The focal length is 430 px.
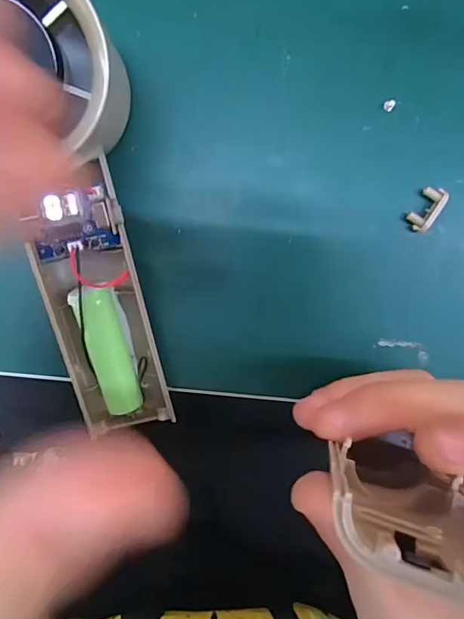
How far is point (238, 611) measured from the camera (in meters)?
0.240

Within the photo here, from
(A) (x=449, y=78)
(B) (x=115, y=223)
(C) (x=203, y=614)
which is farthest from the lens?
(C) (x=203, y=614)

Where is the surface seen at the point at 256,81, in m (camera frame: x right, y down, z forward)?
(0.010, -0.093, 0.174)

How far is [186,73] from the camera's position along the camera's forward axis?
0.171 meters

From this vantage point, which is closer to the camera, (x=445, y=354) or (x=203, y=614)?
(x=445, y=354)

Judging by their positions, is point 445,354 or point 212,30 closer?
point 212,30

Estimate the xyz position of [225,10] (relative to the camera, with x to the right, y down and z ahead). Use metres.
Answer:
(-0.002, -0.119, 0.169)

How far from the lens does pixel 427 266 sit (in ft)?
0.609

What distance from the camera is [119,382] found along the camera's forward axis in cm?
16.9

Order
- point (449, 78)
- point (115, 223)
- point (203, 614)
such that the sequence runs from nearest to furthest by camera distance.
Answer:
point (115, 223) → point (449, 78) → point (203, 614)

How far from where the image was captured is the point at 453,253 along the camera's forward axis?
18.4 cm

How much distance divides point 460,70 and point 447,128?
0.024 metres

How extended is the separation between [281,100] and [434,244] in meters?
0.089

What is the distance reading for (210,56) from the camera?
0.171 meters

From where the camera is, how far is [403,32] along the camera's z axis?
17.1 centimetres

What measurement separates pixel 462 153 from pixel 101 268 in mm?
153

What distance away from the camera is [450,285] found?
0.187m

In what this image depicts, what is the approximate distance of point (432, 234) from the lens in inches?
7.15

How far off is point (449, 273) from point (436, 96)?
0.074 meters

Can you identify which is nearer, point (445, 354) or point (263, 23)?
point (263, 23)

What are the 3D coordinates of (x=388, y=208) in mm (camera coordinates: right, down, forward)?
(67, -44, 183)

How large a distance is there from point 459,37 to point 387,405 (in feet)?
0.501

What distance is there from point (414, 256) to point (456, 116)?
5.9 cm
